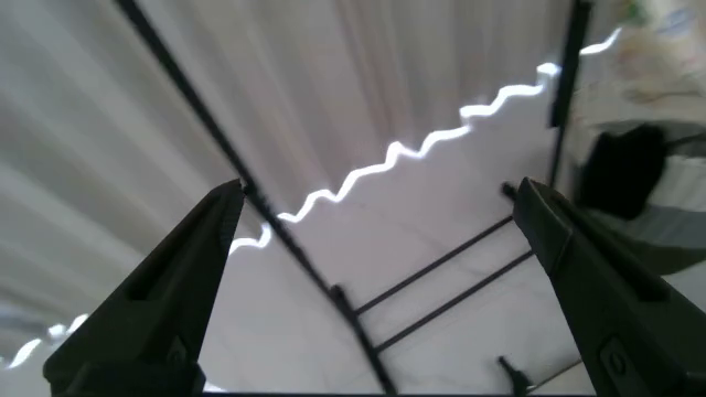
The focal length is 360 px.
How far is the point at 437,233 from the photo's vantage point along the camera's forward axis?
1.281 m

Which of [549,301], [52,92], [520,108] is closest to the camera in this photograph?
[52,92]

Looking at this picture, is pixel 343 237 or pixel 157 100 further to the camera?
pixel 343 237

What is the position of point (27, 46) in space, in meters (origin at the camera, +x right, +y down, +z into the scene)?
(-0.611, -0.295, 0.672)

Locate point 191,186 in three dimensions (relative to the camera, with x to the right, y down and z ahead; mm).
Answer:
(-469, -45, 1054)

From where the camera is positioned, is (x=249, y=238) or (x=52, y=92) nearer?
(x=52, y=92)

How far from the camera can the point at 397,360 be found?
1053 millimetres

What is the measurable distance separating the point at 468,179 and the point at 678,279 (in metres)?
0.673

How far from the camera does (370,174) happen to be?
1.455 metres

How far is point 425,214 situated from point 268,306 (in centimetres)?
65.2

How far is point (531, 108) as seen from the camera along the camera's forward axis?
1443 mm

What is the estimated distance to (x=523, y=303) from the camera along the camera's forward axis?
1.066 metres

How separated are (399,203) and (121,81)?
954 millimetres

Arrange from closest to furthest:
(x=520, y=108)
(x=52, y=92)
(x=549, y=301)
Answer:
(x=52, y=92), (x=549, y=301), (x=520, y=108)

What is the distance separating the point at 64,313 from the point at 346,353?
88.6cm

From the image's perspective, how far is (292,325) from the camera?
1.194 meters

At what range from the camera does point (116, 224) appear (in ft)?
3.339

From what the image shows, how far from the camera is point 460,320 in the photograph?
1.080 metres

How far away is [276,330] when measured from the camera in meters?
1.196

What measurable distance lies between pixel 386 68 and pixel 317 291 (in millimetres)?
768

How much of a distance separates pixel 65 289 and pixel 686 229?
1666mm

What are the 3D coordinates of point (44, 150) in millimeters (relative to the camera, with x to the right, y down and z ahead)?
(-695, -118, 807)
